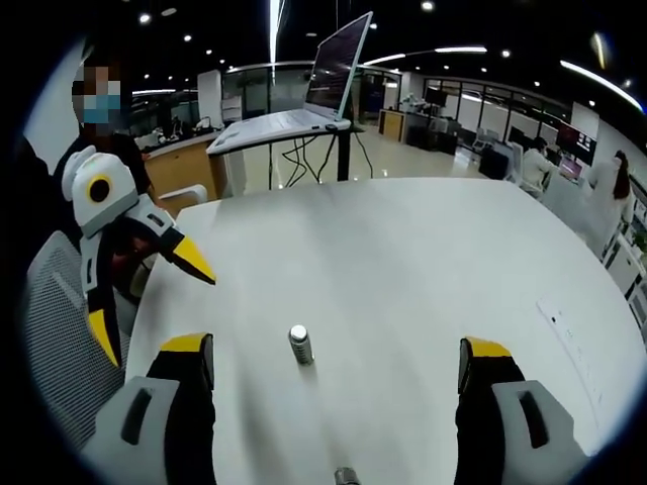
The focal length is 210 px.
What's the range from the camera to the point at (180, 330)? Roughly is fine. Approximately 187 mm
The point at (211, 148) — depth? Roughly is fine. Approximately 302 mm
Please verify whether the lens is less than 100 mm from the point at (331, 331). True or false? False
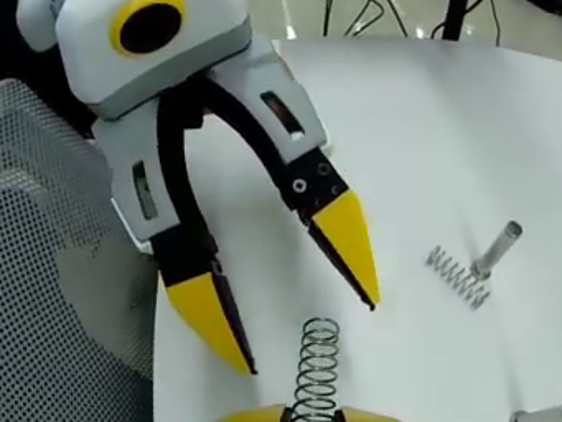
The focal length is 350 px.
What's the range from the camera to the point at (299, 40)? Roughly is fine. Approximately 452 mm
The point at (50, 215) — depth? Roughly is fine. Approximately 187 mm
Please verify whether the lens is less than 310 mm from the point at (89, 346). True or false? True
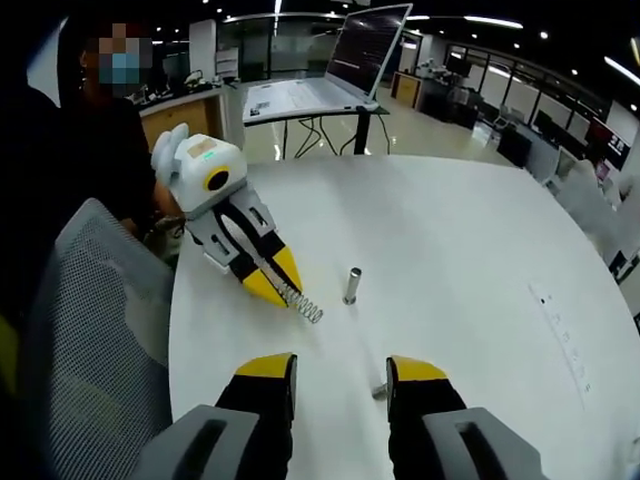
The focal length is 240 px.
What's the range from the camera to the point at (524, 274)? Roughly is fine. Approximately 314 mm
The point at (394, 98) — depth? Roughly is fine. Approximately 4749 mm
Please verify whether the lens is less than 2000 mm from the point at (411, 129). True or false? False
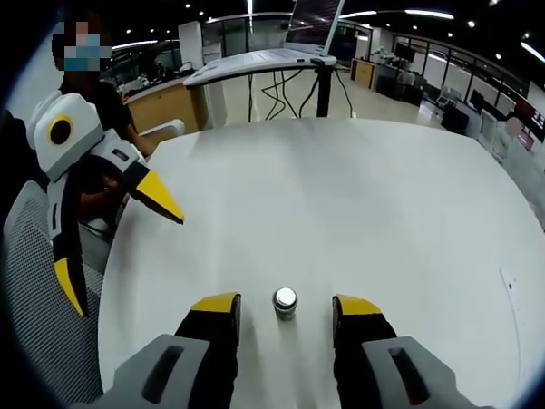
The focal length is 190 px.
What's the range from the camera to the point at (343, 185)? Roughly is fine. Approximately 247 mm
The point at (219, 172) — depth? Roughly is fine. Approximately 279 mm
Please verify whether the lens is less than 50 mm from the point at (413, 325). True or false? False
